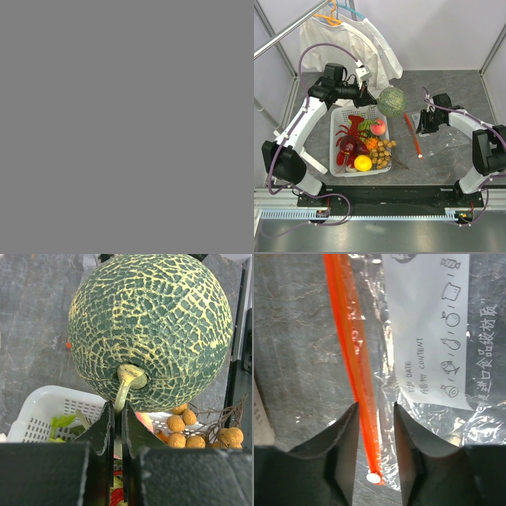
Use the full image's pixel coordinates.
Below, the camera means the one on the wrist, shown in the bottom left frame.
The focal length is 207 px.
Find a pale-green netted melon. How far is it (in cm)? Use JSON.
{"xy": [150, 327], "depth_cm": 10.9}
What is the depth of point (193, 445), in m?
0.291
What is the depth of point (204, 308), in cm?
11.2
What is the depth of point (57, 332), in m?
0.435
